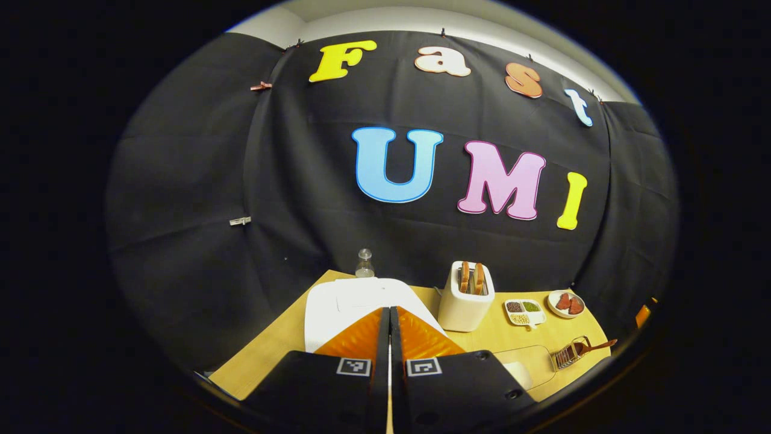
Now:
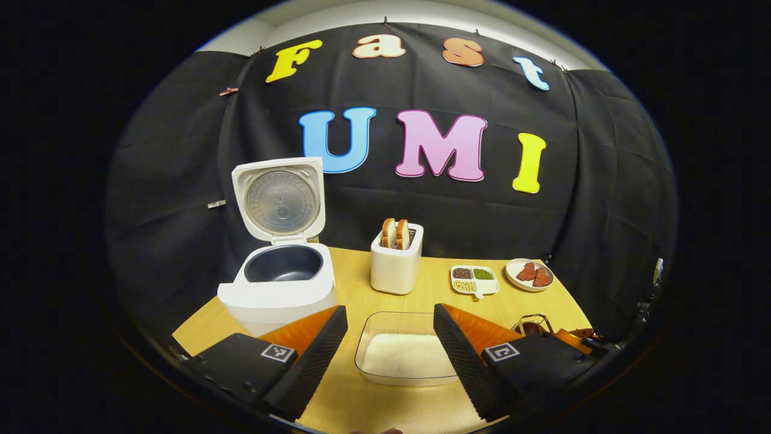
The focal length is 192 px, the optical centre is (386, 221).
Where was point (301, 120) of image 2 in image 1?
[355, 135]
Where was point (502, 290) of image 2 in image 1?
[547, 320]
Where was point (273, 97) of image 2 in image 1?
[316, 101]
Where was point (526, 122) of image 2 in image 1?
[573, 159]
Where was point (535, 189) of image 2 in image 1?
[573, 226]
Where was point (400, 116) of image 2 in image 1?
[468, 146]
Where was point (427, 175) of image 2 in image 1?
[488, 212]
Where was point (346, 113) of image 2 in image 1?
[409, 135]
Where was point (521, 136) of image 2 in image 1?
[570, 175]
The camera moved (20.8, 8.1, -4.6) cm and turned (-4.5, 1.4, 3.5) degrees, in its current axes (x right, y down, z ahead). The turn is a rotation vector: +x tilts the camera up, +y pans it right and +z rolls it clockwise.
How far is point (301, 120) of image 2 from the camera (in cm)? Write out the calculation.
In image 1: (355, 135)
Lens distortion: too large to triangulate
Depth: about 68.0 cm
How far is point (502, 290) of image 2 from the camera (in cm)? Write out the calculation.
In image 1: (547, 320)
Lens distortion: too large to triangulate
Depth: about 49.4 cm
